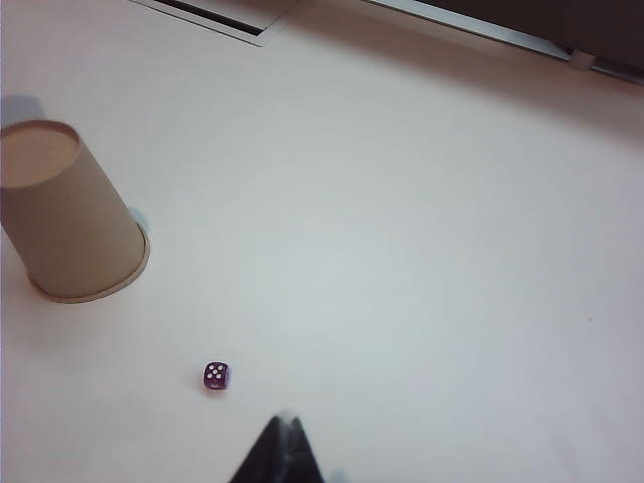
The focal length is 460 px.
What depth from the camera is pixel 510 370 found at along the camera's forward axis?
28.4 centimetres

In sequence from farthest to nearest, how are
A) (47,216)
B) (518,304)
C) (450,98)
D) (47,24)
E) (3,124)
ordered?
(47,24)
(450,98)
(3,124)
(518,304)
(47,216)

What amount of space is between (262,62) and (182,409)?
0.344 metres

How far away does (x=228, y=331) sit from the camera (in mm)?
288

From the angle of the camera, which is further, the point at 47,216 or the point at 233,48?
the point at 233,48

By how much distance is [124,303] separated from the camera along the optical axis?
0.295 metres

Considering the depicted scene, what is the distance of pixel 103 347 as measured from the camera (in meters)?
0.277

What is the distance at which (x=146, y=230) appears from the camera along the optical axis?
33.0cm

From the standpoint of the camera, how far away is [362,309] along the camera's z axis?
0.995 ft

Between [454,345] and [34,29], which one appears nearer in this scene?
[454,345]

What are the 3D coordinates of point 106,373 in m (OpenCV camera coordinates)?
(-0.129, 0.078, 0.267)

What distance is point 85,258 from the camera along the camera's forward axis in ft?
0.887

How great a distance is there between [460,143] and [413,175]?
0.064 meters

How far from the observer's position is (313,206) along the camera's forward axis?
1.162 ft

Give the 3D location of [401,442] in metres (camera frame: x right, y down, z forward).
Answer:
(0.041, 0.112, 0.255)

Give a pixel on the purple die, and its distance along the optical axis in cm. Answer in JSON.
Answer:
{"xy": [214, 374], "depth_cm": 25.9}

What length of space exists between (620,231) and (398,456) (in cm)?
25.1

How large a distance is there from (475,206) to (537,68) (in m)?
0.227
